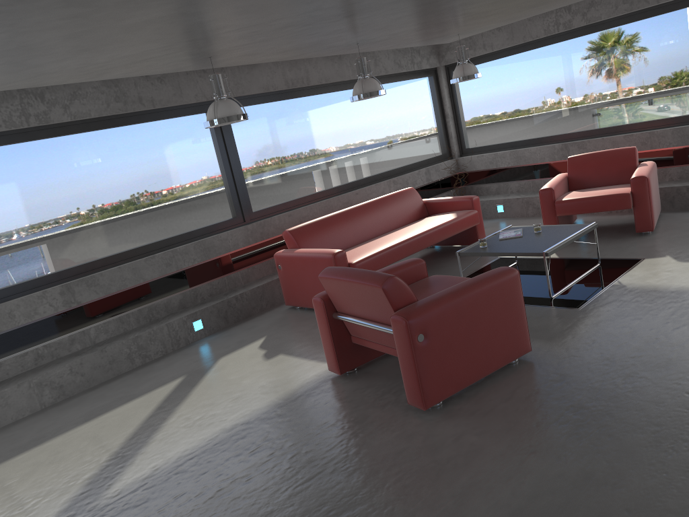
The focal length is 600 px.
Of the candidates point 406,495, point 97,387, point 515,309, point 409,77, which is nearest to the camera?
point 406,495

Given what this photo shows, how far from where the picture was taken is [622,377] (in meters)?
3.67

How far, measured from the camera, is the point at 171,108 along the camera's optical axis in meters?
6.57

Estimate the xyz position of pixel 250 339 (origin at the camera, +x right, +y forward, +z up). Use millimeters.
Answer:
(-943, 5997, -815)

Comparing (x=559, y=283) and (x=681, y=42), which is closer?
(x=559, y=283)

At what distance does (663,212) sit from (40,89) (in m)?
7.11

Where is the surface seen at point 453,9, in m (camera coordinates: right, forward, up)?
(0.98, 5.37, 2.24)

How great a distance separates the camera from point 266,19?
405cm

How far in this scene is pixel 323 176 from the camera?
26.7 feet

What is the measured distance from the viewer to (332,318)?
4.46 m

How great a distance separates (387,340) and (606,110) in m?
5.82

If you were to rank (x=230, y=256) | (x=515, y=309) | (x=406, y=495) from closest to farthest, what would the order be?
(x=406, y=495) → (x=515, y=309) → (x=230, y=256)

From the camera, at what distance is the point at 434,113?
975 centimetres

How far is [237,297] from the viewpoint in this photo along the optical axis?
22.0 ft

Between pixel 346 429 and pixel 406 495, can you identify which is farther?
pixel 346 429

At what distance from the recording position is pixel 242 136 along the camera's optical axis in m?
7.27

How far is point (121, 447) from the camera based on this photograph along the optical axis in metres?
4.22

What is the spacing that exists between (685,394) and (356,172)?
5862 millimetres

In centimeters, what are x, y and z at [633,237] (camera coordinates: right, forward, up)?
(319, 658, 23)

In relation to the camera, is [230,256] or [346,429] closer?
[346,429]

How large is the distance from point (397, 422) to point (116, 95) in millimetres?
4444

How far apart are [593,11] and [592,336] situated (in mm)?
5254

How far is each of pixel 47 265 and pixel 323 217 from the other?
2952mm
